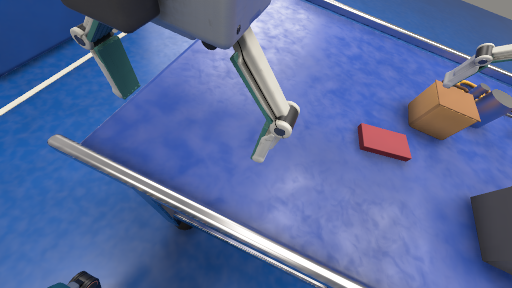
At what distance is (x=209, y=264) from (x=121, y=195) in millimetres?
610

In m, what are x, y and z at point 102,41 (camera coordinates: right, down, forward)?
(-0.129, -0.086, 0.169)

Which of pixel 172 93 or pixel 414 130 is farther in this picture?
pixel 414 130

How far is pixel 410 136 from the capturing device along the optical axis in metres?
0.533

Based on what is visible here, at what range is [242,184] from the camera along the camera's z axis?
384 mm

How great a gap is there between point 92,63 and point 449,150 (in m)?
2.122

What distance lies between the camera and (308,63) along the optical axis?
0.613 meters

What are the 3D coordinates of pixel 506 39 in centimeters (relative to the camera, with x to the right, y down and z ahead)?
(411.8, -171.8, 331.7)

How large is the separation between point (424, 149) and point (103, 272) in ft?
4.422

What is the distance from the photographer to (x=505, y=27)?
3.600 m

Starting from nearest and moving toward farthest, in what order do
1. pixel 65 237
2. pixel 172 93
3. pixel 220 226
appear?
pixel 220 226, pixel 172 93, pixel 65 237

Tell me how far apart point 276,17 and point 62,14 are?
175.8cm

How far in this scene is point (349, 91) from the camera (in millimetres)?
581

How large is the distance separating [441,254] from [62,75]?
2133 millimetres

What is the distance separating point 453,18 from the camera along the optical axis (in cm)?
336.7

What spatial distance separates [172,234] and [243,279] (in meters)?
0.433

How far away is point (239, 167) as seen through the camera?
401 millimetres

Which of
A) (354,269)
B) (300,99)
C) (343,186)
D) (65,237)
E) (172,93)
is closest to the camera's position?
(354,269)

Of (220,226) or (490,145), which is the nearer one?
(220,226)

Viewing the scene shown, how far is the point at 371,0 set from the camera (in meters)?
3.128

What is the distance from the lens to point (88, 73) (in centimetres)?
148.6

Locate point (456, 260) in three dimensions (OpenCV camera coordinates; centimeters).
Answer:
(38.2, 22.2, 38.4)
